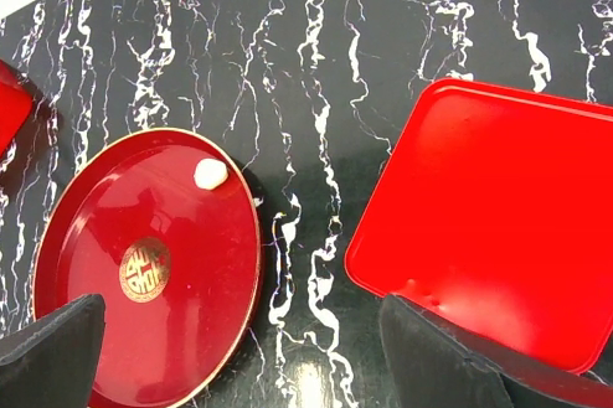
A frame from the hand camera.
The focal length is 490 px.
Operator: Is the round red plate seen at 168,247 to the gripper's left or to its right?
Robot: left
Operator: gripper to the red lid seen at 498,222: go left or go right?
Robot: right
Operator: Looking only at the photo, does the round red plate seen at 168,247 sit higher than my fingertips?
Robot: yes
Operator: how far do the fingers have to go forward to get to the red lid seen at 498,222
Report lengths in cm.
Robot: approximately 16 cm
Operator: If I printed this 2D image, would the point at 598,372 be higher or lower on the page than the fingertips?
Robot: lower
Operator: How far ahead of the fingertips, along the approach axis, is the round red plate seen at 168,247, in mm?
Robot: approximately 244 mm
